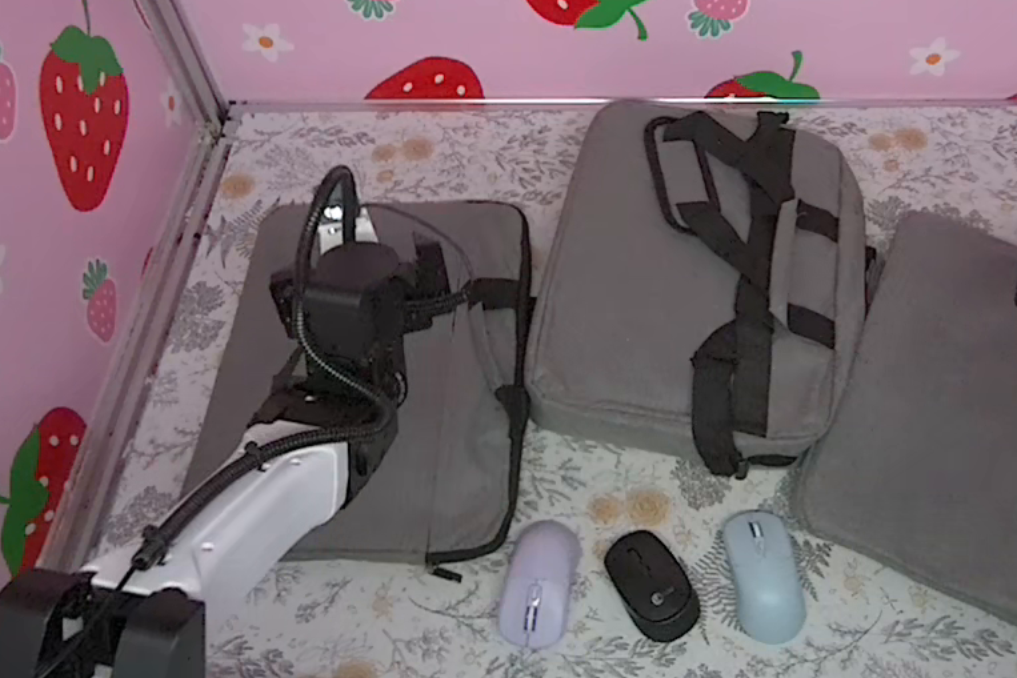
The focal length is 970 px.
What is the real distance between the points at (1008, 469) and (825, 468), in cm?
17.1
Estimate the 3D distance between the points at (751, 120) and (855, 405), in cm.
36.7
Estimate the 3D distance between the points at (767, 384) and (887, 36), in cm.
49.9
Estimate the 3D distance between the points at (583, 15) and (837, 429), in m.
0.571
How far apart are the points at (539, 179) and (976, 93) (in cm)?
59.1
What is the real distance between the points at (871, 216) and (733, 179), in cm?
17.5
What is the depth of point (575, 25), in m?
1.183
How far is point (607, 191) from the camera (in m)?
1.073
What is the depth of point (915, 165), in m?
1.184
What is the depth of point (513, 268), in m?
1.051
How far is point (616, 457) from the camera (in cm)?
94.4
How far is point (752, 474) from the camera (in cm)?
92.0
